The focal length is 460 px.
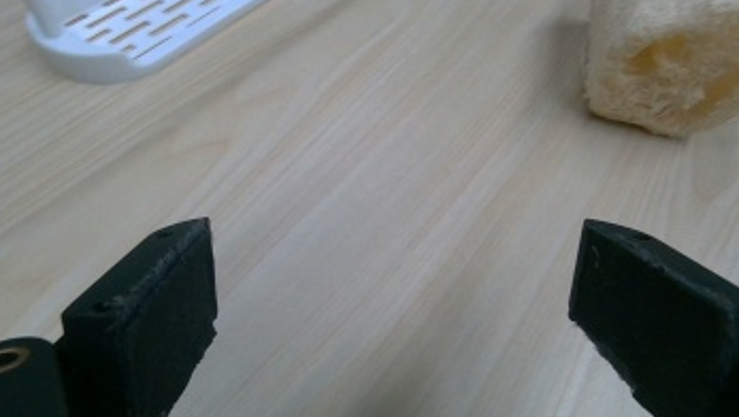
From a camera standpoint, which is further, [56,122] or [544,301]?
[56,122]

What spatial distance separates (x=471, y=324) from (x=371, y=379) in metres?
0.038

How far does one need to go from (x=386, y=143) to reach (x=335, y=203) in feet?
0.121

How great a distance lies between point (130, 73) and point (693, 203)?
24.3cm

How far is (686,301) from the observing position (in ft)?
0.233

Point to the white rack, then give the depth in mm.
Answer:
(158,11), 229 mm

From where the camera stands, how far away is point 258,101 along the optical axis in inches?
7.95

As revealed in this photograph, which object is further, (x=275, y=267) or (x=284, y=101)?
(x=284, y=101)

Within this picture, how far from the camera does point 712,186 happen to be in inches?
7.65

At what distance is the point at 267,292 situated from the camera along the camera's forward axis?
0.507ft

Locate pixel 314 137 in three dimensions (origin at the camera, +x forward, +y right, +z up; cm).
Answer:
(19.3, -2.3, 3.0)

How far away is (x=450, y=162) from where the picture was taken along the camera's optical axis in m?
0.191

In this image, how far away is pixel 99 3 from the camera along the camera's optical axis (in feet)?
0.748

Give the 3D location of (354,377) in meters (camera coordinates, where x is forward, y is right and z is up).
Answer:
(0.142, -0.005, -0.052)

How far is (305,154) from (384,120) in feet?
0.126

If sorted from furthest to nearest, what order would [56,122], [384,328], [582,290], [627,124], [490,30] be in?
[490,30] > [627,124] > [56,122] > [384,328] > [582,290]

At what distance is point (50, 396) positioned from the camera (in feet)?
0.173

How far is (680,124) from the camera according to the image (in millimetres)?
196

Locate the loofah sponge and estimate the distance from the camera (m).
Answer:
[680, 49], 0.168 m
